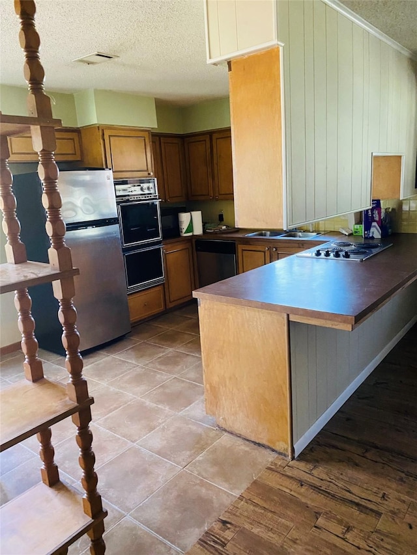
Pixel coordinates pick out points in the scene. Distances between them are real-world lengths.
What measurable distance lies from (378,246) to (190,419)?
1.92 m

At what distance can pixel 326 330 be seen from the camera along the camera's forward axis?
2.49m

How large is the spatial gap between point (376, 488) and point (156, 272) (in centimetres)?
320

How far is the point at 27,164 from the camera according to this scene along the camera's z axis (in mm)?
4000

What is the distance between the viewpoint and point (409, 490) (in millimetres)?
2000

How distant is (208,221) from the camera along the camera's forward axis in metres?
5.66

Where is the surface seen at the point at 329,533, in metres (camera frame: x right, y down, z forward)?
(0.51, 1.09, 1.79)

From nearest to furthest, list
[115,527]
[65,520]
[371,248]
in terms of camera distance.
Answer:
[65,520], [115,527], [371,248]

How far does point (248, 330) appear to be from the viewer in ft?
7.50

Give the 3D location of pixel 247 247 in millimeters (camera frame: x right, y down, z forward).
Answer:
(433, -335, 4699)

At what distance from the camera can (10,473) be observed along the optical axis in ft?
7.73

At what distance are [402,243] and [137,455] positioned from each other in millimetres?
2550

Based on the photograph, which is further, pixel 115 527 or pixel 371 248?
pixel 371 248

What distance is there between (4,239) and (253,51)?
2998 millimetres

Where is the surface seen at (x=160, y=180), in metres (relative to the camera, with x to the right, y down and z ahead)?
(-0.58, -1.17, 5.06)

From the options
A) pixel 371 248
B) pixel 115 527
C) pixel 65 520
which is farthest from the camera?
pixel 371 248

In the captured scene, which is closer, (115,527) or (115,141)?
(115,527)

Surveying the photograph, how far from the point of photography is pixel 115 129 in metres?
4.22

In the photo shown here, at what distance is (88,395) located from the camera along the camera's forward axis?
1433 mm

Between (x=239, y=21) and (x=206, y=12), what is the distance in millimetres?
187

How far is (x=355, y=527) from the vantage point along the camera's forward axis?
5.94 feet

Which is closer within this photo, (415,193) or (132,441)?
(132,441)

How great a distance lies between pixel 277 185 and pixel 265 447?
57.1 inches
